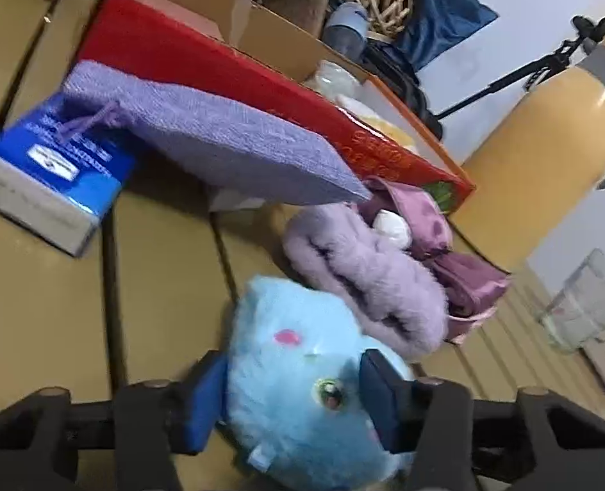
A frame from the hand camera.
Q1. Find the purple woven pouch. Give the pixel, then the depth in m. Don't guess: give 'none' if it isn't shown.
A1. (224,136), 0.193 m

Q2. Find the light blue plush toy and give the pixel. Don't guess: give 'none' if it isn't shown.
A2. (301,392)

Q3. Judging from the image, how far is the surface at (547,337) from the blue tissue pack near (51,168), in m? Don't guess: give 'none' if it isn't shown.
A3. 0.502

